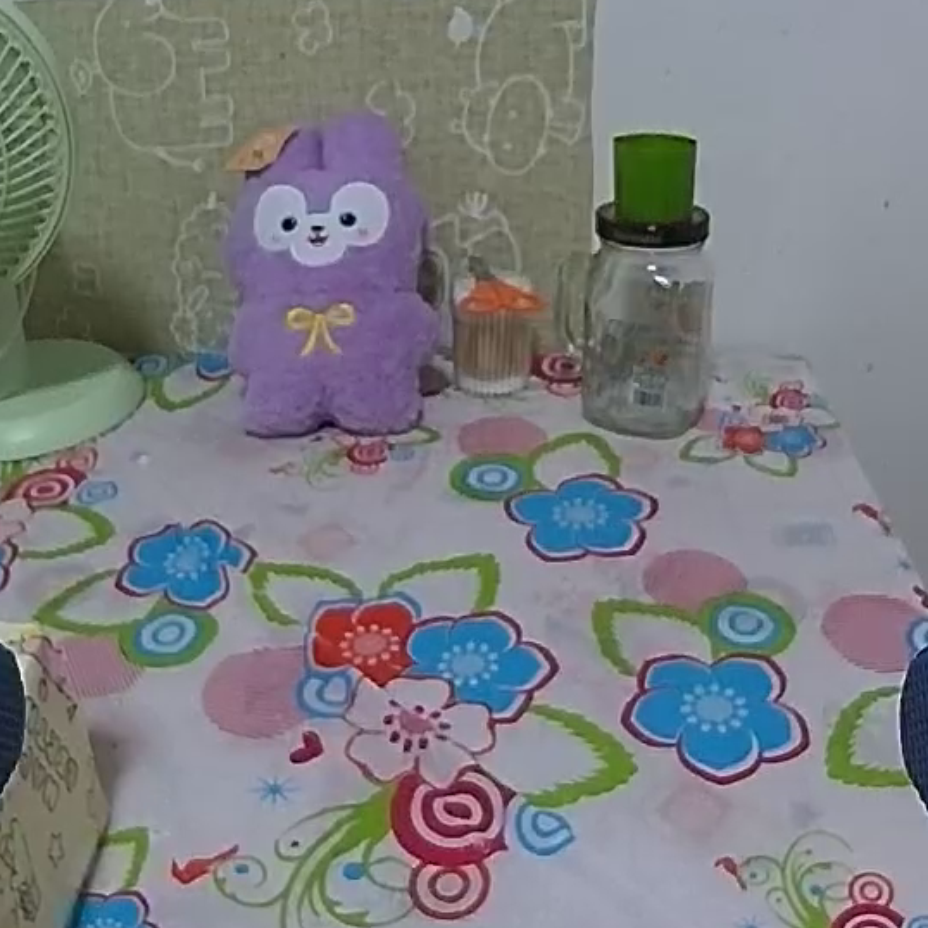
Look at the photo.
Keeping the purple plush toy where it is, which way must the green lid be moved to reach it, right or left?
left
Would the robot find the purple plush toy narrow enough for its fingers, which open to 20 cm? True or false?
true
